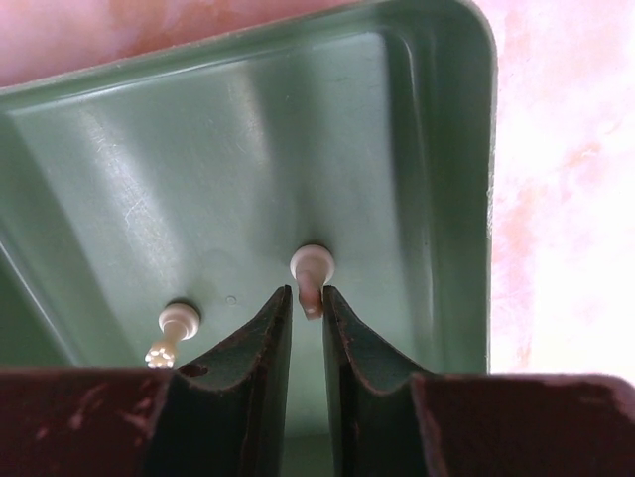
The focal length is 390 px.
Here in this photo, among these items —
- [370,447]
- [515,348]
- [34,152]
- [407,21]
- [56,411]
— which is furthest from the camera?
[515,348]

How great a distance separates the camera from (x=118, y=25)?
0.12m

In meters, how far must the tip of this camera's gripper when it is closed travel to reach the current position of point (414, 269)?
0.05

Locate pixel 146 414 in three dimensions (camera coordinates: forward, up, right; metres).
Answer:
(0.031, -0.014, -0.014)

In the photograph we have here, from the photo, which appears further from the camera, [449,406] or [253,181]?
[253,181]

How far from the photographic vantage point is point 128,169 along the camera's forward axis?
145 millimetres

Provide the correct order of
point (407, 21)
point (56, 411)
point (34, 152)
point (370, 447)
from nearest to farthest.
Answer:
point (56, 411), point (370, 447), point (407, 21), point (34, 152)

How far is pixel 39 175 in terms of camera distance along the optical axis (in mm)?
146

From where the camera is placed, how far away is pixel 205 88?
5.17 inches

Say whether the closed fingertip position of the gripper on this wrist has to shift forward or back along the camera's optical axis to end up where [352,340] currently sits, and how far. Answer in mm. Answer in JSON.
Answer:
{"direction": "back", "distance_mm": 57}

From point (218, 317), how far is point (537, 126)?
14.9 cm

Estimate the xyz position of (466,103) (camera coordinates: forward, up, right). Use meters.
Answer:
(0.092, 0.033, 0.035)

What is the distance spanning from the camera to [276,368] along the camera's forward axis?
0.09 metres

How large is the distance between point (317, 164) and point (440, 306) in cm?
7.9

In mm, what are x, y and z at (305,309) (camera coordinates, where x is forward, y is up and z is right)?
(134, -23, -4)

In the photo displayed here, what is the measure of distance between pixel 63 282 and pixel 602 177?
224 millimetres

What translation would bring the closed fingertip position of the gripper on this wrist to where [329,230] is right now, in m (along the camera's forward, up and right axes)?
(0.006, 0.025, 0.009)

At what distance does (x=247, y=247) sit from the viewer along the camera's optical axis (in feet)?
0.52

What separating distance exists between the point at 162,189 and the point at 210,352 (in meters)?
0.09

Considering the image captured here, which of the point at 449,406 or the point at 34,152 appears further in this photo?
the point at 34,152

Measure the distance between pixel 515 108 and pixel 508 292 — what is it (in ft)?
0.26

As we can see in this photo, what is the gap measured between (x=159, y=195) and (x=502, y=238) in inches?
5.41

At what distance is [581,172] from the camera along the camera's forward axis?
14.4 centimetres

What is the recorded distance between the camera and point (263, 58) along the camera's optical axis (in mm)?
127

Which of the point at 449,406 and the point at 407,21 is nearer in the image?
the point at 449,406

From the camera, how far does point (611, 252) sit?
0.16 metres

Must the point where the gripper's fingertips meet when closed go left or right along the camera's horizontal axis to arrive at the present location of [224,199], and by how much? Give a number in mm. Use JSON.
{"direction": "left", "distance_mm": 32}
